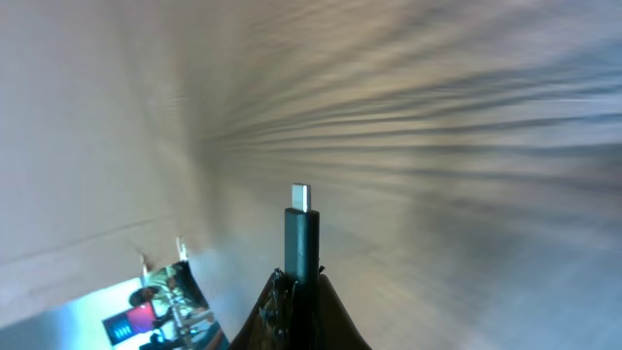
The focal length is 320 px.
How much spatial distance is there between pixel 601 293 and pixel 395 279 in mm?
78

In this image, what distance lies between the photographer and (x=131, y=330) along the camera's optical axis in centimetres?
247.9

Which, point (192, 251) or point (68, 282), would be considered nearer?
point (192, 251)

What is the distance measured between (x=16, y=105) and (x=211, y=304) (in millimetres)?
606

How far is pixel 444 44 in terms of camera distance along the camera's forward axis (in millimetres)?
98

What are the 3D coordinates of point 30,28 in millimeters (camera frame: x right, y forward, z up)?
(-586, 660, 306)

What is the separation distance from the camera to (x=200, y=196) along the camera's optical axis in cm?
48.1

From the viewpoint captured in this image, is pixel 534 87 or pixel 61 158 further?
pixel 61 158

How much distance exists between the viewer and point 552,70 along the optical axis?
77 millimetres

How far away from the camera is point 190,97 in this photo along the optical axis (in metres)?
0.37

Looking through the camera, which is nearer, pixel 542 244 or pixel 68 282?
pixel 542 244

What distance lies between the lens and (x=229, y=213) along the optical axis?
0.36m

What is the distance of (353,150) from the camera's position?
0.15 metres

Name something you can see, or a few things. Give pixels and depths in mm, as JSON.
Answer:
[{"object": "small black plug", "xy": [302, 238], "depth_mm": 84}]

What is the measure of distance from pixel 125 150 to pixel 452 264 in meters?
0.86

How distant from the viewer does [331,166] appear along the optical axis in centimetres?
16.7

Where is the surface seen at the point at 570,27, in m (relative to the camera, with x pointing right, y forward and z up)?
(0.061, 0.072, 0.034)

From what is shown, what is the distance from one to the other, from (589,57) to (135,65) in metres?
0.81
